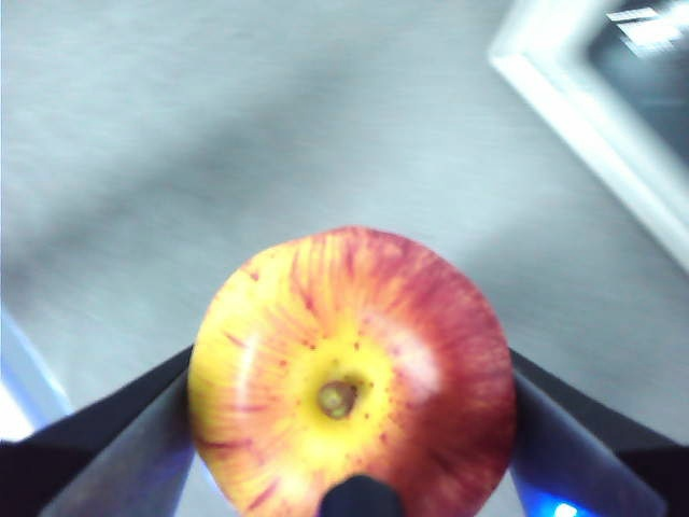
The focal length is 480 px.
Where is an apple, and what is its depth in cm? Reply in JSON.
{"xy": [350, 355], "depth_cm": 9.2}
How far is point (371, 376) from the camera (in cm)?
9.1
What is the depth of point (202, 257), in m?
0.343
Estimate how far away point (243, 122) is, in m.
0.366
